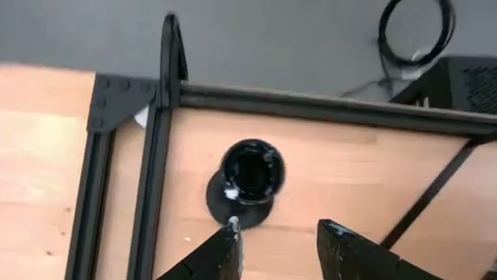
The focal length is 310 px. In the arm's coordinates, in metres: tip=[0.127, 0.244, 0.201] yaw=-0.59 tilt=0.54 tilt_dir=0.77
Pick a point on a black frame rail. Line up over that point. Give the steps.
Black frame rail: at (170, 92)
Spot straight below the gripper: (233, 232)
Gap right in the image ≈ -0.064 m
Gap up in the image ≈ 0.135 m
Image right, in the arm's axes = (cos(yaw), sin(yaw)) = (cos(-0.59), sin(-0.59)) = (0.831, -0.556)
Image up, in the arm's axes = (-sin(yaw), cos(yaw)) = (0.556, 0.831)
Move = gap right × image right + gap up × image up = -0.064 × (0.831, -0.556) + 0.135 × (0.556, 0.831) = (0.022, 0.148) m
New position = tip + move = (0.127, 0.244) + (0.022, 0.148) = (0.149, 0.392) m
Length of the move = √(0.022² + 0.148²) = 0.150 m
Lined up before moving (within 0.02 m)? 0.150 ≥ 0.02, so no
